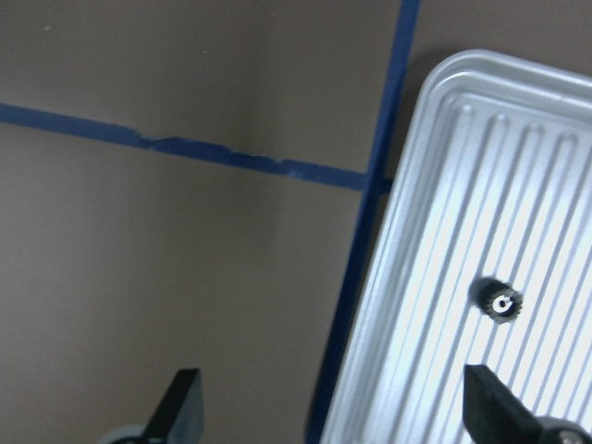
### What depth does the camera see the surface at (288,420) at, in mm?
262 millimetres, roughly.

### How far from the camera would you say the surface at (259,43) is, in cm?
22.8 centimetres from the camera.

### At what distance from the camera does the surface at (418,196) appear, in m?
Around 0.241 metres.

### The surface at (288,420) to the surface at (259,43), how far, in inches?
It comes to 8.6 inches.

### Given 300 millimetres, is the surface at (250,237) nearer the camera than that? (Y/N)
Y

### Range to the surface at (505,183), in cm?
Close to 24.1 centimetres.

